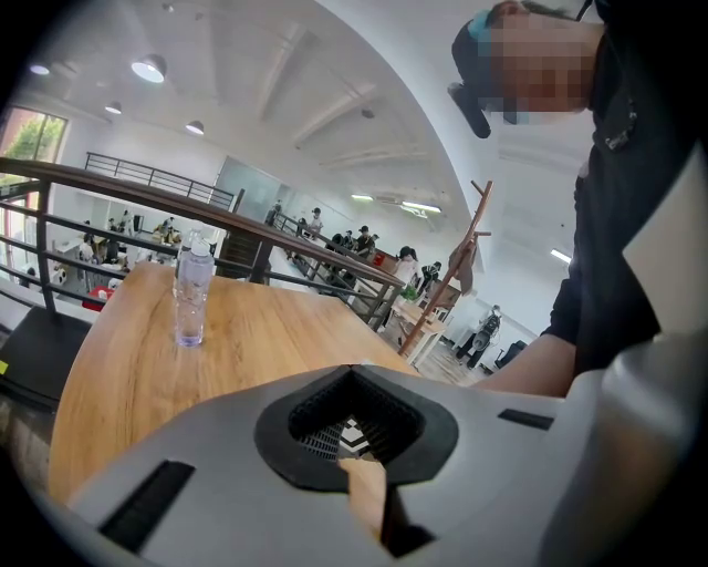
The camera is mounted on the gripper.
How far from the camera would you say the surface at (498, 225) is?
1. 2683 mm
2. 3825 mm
1. 2683 mm
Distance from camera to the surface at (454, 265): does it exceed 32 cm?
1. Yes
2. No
1. Yes
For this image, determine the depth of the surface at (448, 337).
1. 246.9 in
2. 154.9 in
2. 154.9 in
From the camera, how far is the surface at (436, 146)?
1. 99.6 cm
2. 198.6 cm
1. 99.6 cm
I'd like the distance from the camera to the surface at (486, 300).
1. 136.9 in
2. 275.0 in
1. 136.9 in
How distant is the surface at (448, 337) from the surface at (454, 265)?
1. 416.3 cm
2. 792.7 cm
1. 416.3 cm
